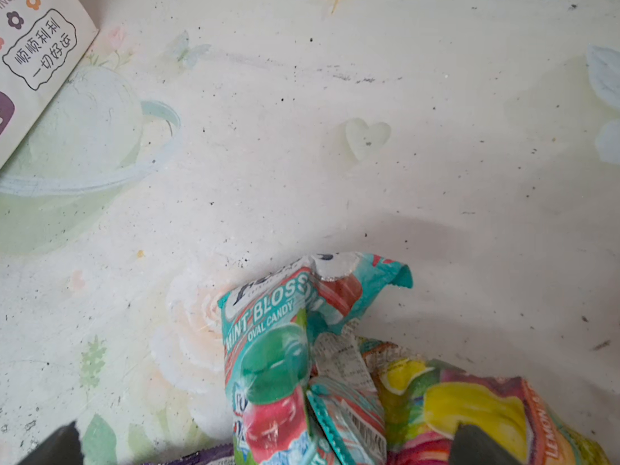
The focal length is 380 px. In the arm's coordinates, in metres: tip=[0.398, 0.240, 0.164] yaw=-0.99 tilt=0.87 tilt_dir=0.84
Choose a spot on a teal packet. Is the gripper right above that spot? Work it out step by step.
Teal packet: at (280, 370)
Spot straight below the gripper: (309, 422)
Gap right in the picture ≈ -0.014 m
Gap up in the picture ≈ 0.019 m
Picture right, in the arm's axes = (cos(yaw), sin(yaw)) = (cos(-0.99), sin(-0.99)) = (0.549, -0.836)
Picture up, in the arm's axes = (-sin(yaw), cos(yaw)) = (0.836, 0.549)
Move = gap right · picture right + gap up · picture up = -0.014 · (0.549, -0.836) + 0.019 · (0.836, 0.549) = (0.008, 0.022) m
Target = tip + move = (0.398, 0.240) + (0.008, 0.022) = (0.406, 0.262) m
Distance to move = √(0.008² + 0.022²) = 0.023 m
Lined up (within 0.02 m)? 0.023 ≥ 0.02, so no
